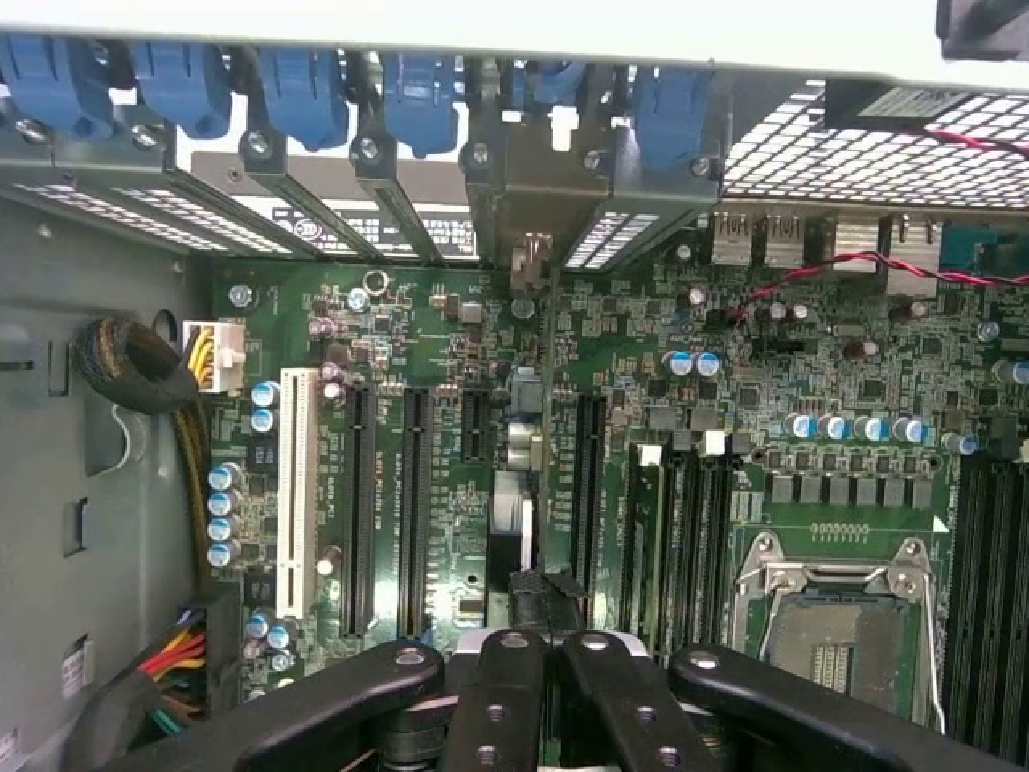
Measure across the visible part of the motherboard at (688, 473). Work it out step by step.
Actual size ~ 27.3 cm
Edges: (214, 454), (958, 484)
Size in pixels = sqrt((958 - 214)**2 + (484 - 454)**2) = 745 px
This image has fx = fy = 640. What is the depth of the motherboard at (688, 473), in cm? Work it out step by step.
Depth = focal length * actual size / size in pixels = 640 * 27.3 / 745 = 23.5 cm
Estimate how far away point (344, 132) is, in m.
0.112
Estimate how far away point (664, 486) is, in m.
0.228
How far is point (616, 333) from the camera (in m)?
0.228
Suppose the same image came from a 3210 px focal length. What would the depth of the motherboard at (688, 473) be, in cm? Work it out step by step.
Depth = focal length * actual size / size in pixels = 3210 * 27.3 / 745 = 117.6 cm
